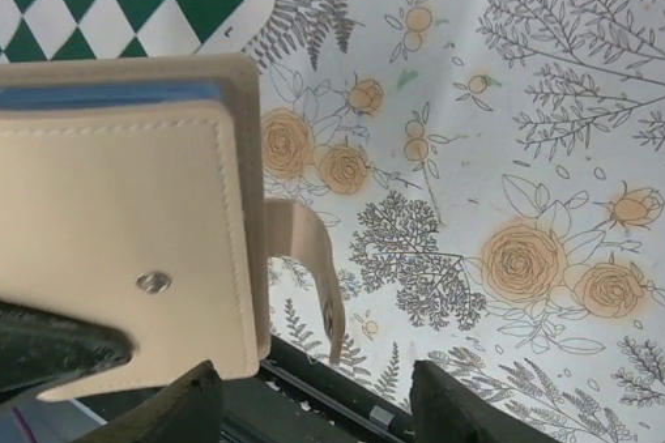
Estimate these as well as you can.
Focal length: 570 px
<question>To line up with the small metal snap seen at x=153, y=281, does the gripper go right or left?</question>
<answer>left</answer>
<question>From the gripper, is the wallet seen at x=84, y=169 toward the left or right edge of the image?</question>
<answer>left</answer>
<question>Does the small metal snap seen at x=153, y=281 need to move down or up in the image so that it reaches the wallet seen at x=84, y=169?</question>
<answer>up</answer>
